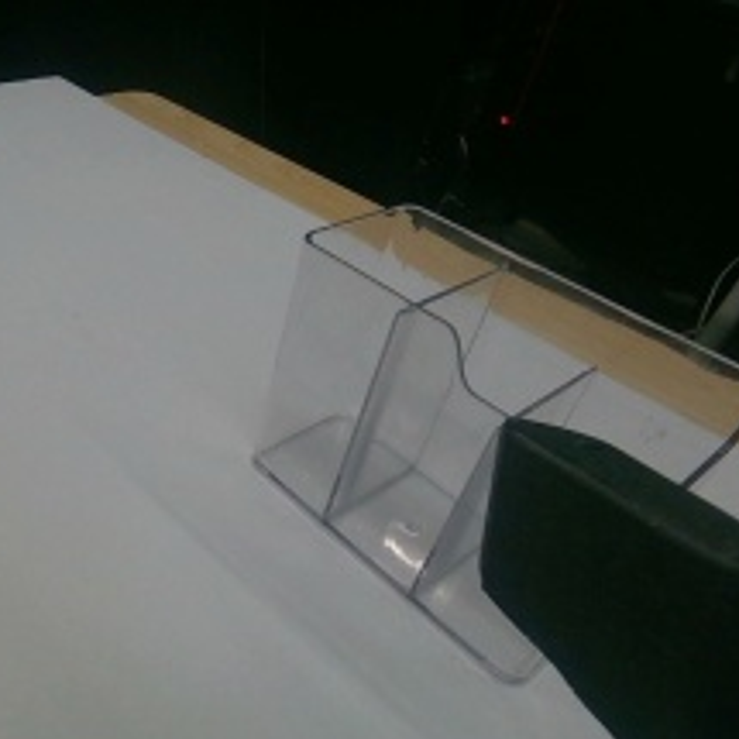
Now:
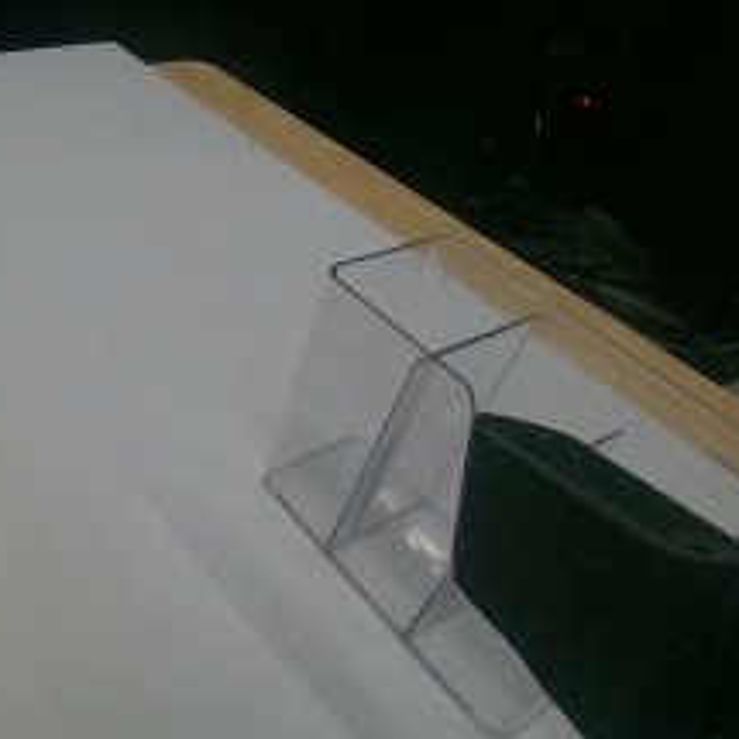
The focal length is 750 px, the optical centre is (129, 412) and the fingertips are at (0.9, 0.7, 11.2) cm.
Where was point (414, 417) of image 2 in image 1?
[394, 385]
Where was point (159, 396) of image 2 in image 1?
[141, 393]
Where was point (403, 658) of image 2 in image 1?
[412, 616]
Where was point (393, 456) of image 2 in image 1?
[378, 426]
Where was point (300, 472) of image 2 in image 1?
[290, 451]
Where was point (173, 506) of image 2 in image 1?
[166, 494]
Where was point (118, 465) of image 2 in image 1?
[106, 459]
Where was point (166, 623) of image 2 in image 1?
[172, 604]
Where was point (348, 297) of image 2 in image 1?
[326, 260]
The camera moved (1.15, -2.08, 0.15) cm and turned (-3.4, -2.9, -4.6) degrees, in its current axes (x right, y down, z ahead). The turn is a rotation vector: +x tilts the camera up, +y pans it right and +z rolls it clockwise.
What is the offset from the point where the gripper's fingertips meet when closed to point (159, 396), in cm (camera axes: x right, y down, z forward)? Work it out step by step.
In image 1: (141, 393)
Lens distortion: small
Without the rotation = (141, 393) rotated by (3.4, 2.9, 4.6) degrees = (182, 351)
Disparity in y = 351 - 396 = -45 px
Pixels from centre = 351 - 412 = -61 px
Depth = (focal length * move down - pixels from centre * move ahead) / disparity = (750 * (-2.08) - (-61) * 0.15) / (-45) = (-1560 - (-9.15)) / (-45) = -1550.85 / (-45) = 34.5 cm
Right of the camera = (x - centre x) * depth / focal length = (159 - 129) * 34.5 / 750 = 1.4 cm
Down from the camera = (y - centre y) * depth / focal length = (396 - 412) * 34.5 / 750 = -0.7 cm
From the fingertips = (right, down, depth) - fingertips = (1.4, -0.7, 34.5) - (0.9, 0.7, 11.2) = (0.5, -1.4, 23.3) cm
Between the fingers? no
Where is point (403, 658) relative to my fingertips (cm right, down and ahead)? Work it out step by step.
In image 1: (412, 616)
Lens distortion: small
Without the rotation = (412, 616) rotated by (3.4, 2.9, 4.6) degrees = (436, 596)
Disparity in y = 596 - 658 = -62 px
Pixels from centre = 596 - 412 = 184 px
Depth = (focal length * move down - pixels from centre * move ahead) / disparity = (750 * (-2.08) - 184 * 0.15) / (-62) = (-1560 - 27.6) / (-62) = -1587.6 / (-62) = 25.6 cm
Right of the camera = (x - centre x) * depth / focal length = (403 - 129) * 25.6 / 750 = 9.4 cm
Down from the camera = (y - centre y) * depth / focal length = (658 - 412) * 25.6 / 750 = 8.4 cm
From the fingertips = (right, down, depth) - fingertips = (9.4, 8.4, 25.6) - (0.9, 0.7, 11.2) = (8.5, 7.7, 14.4) cm
Between the fingers? no
